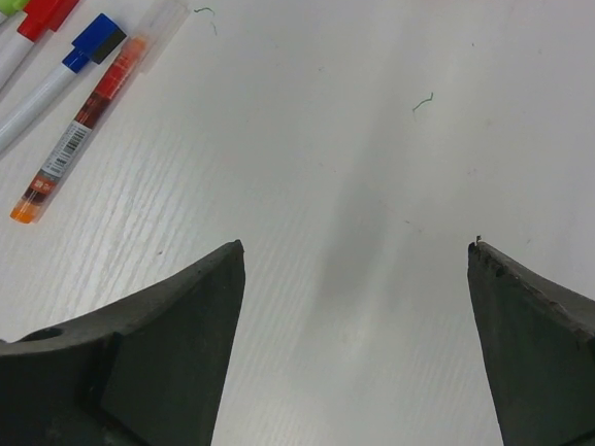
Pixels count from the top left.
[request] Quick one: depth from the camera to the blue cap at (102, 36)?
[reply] 22.7cm
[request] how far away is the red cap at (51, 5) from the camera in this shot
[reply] 22.6cm
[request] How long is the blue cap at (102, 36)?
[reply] 3.2cm
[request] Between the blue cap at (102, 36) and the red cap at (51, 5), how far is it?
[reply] 3.0cm
